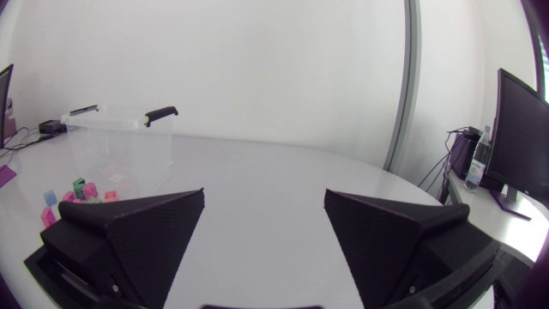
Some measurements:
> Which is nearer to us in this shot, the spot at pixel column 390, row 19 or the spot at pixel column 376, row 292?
The closer one is the spot at pixel column 376, row 292.
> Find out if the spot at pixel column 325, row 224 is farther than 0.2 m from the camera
Yep
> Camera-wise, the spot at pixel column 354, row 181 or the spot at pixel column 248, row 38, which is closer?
The closer one is the spot at pixel column 354, row 181.
